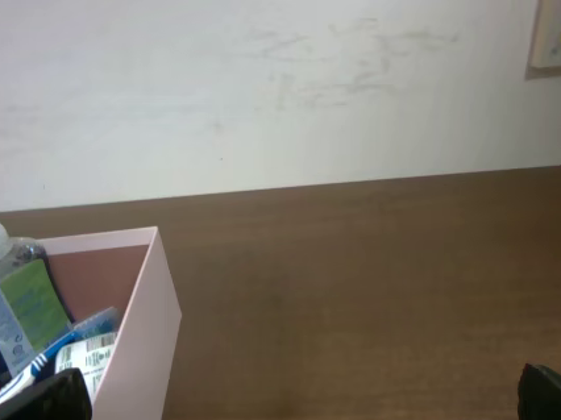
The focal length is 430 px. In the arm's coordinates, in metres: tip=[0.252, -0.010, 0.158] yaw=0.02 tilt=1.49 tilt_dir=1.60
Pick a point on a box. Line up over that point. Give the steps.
Box: pixel (109, 270)
Where the gripper would land: below the image
Offset right in the image: about -0.160 m
Offset up in the image: about 0.227 m
Image right, in the arm's axes = (cos(yaw), sin(yaw)) = (cos(0.02), sin(0.02)) = (1.000, 0.020)
Image up, in the arm's axes = (-sin(yaw), cos(yaw)) = (-0.020, 1.000)
Move = offset right * image right + offset up * image up = -0.160 * (1.000, 0.020) + 0.227 * (-0.020, 1.000) = (-0.165, 0.224) m
Goal = tip + move = (0.252, -0.010) + (-0.165, 0.224) = (0.087, 0.214) m
Distance to move = sqrt((-0.165)^2 + 0.224^2) = 0.278 m
Lined up to begin with (within 0.02 m)? 0.278 >= 0.02, so no
